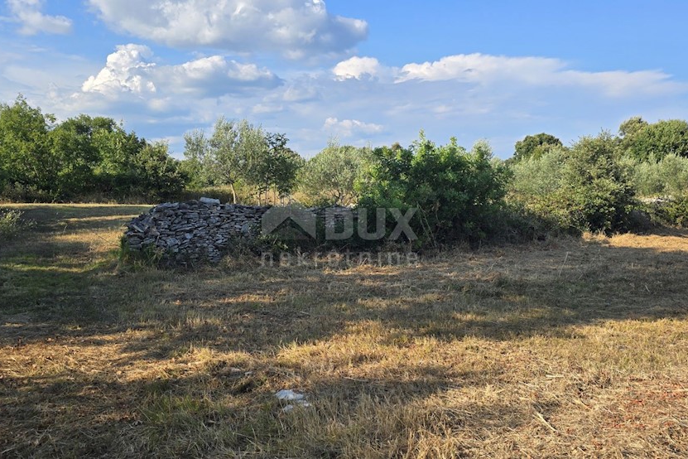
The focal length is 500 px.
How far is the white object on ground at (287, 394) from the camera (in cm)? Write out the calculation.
Edge pixels: (274, 395), (304, 395)
Physical size: about 21.7 cm
Size in pixels = 304 - 274 = 30 px
Distance = focal length * physical size / size in pixels = 500 * 21.7 / 30 = 361.7 cm
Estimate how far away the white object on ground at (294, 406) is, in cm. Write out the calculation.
Edge pixels: (281, 409), (310, 402)
Physical size: about 20.4 cm
Size in pixels = sqrt((310 - 281)^2 + (409 - 402)^2) = 30 px
Distance = focal length * physical size / size in pixels = 500 * 20.4 / 30 = 340.0 cm
